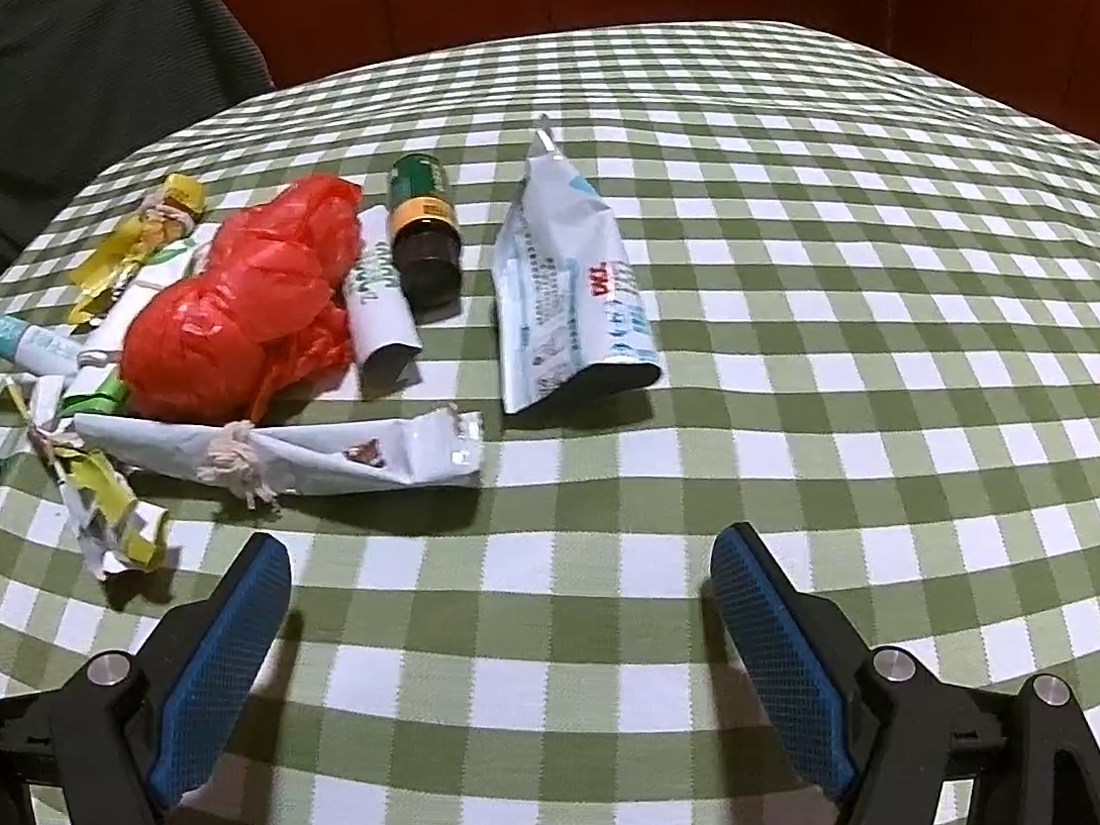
<question>Should the camera swing right or left to bring the red bag seen at (234, 334) toward the centre of the view?</question>
<answer>Left</answer>
<question>I want a half-size crop that includes the red bag seen at (234, 334). Which half do I discard, right or left?</question>
<answer>Right</answer>
